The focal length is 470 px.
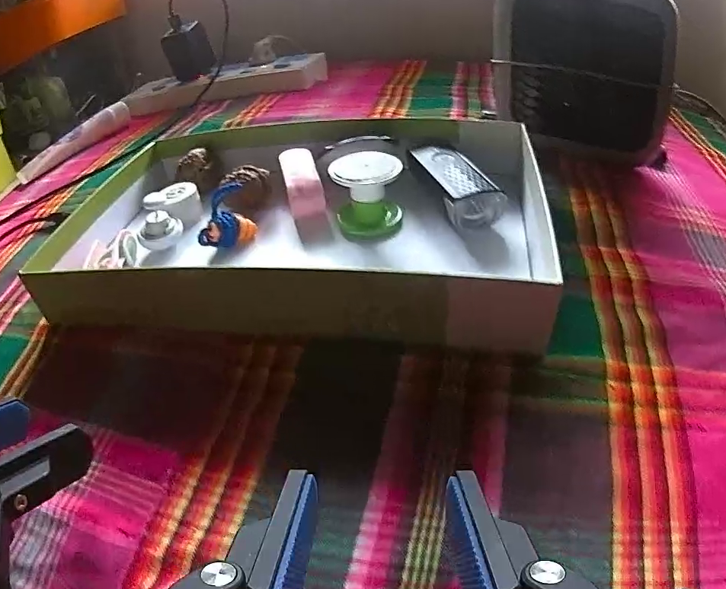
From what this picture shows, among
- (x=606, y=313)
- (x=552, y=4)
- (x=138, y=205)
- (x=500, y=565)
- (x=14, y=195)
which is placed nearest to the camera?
(x=500, y=565)

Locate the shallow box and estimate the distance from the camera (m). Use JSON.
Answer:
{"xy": [304, 306], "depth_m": 0.166}

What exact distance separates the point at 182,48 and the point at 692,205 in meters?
0.515

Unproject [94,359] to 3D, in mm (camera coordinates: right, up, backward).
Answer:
(-123, -25, -188)

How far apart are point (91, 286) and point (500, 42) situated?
0.881 feet

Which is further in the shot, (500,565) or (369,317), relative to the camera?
(369,317)

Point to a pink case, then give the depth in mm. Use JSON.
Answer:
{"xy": [302, 192], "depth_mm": 232}

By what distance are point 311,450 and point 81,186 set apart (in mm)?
348

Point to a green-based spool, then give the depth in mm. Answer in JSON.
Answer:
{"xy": [366, 192], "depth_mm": 217}

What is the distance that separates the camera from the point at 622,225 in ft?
0.733

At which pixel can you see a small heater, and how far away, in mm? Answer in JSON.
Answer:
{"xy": [585, 62], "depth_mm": 235}

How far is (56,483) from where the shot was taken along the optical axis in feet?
0.380

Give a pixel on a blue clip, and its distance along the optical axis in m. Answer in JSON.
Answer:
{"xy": [225, 222], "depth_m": 0.223}

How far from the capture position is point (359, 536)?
0.120 m

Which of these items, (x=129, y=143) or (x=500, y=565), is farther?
(x=129, y=143)

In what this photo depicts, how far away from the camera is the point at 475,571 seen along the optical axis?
0.247ft

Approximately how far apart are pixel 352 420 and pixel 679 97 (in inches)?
21.83

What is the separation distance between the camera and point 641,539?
10.6 cm

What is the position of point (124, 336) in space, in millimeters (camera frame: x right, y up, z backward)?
(-109, -16, -194)

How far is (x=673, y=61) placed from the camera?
0.213m

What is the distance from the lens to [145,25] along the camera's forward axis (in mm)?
572

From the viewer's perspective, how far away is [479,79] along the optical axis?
0.444 meters
